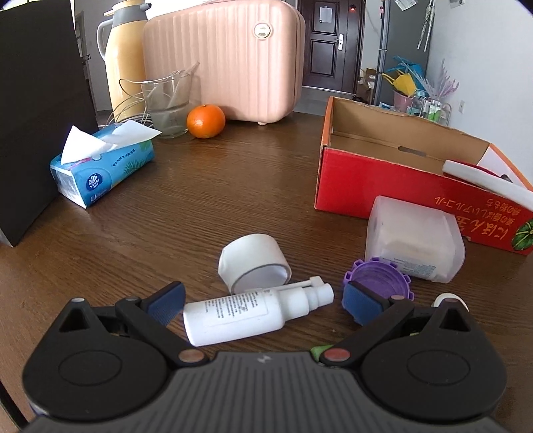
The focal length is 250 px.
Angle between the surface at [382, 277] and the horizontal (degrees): 14 deg
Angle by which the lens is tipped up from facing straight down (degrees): 49 deg
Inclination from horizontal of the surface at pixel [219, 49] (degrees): 88 deg
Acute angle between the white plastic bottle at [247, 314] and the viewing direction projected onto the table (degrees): 74 deg
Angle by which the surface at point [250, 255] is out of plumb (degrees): 69 deg
